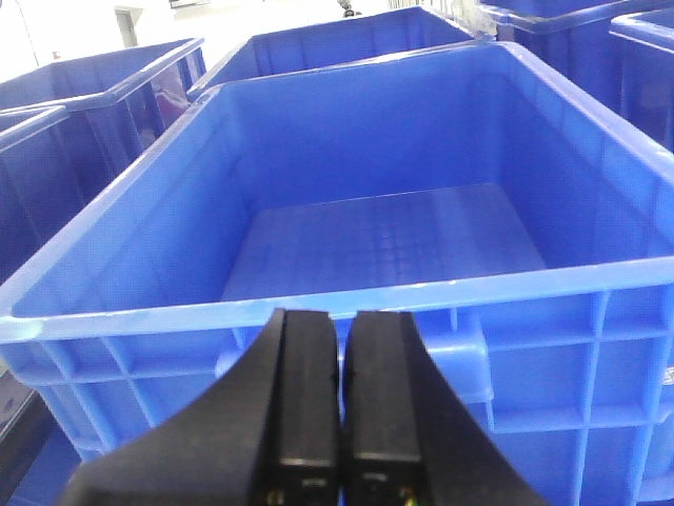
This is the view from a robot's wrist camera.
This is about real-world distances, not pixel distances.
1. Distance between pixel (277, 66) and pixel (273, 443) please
95.1 centimetres
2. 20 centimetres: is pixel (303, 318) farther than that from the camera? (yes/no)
no
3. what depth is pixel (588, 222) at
33.6 centimetres
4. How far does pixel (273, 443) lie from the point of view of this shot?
7.6 centimetres
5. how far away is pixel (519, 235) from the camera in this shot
48.9 centimetres
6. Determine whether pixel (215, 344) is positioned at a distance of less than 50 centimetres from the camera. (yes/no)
yes
